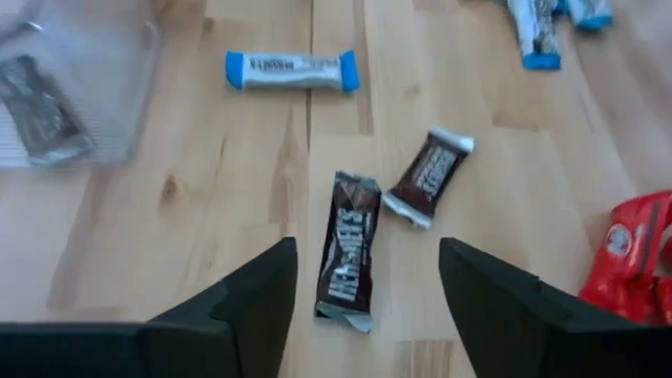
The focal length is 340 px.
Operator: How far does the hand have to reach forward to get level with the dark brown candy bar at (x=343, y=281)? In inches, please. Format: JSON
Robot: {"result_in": 2}
